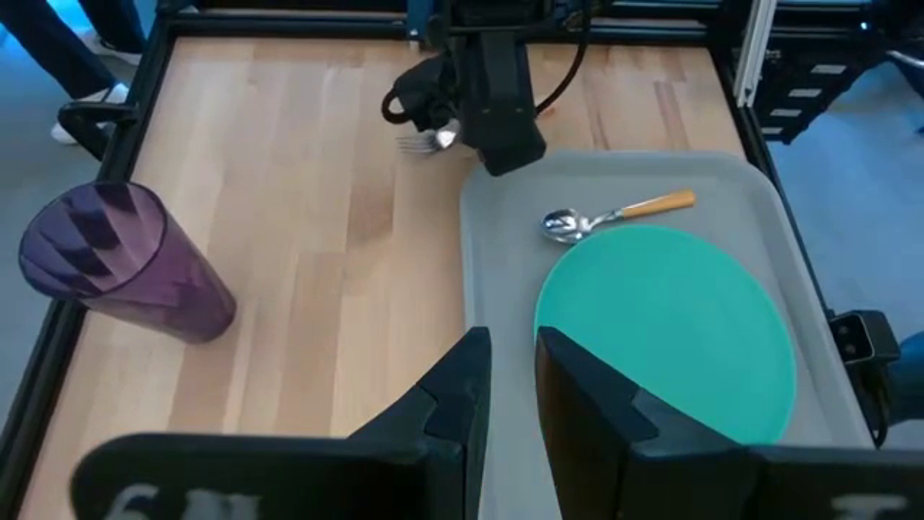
Would swinging the camera right bring the plate @ (x=650, y=296) closer to the middle of the image?

yes

Would taping a card over the left half of the image leave the purple cup mostly uncovered?

no

Is the purple cup neither left of the centre nor in the exact middle of the photo?

no

If this photo were printed on thin paper, held up to a light and viewed from the back, on which side would the plate @ (x=650, y=296) be: right or left?

left

